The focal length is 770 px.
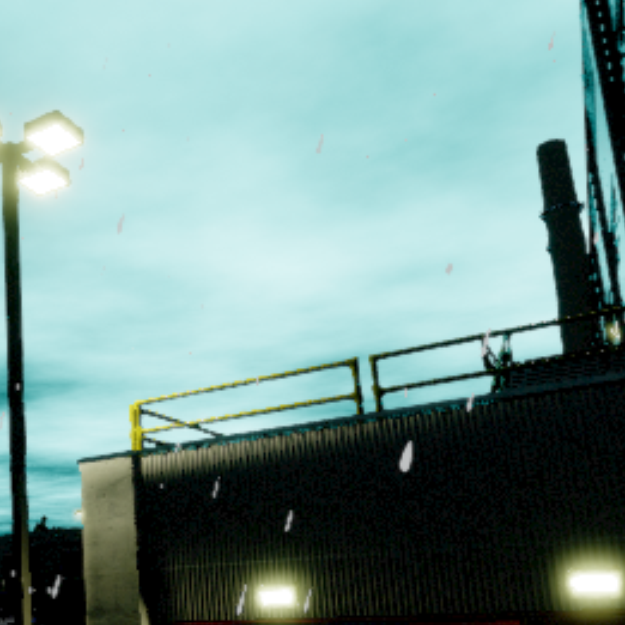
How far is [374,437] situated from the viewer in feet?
32.6

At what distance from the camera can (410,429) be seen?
983cm

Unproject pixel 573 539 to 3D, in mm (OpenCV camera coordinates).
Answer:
(2761, 2588, 8952)

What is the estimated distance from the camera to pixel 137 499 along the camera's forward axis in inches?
414

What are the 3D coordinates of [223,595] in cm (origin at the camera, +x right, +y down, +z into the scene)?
(-120, 385, 990)

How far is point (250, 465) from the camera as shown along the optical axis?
10.3 m

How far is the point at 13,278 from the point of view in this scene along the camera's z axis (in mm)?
11287

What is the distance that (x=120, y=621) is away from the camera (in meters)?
10.0

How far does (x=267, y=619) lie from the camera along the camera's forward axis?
379 inches

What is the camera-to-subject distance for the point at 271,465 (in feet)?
33.6

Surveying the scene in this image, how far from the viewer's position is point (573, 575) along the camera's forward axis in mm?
8686
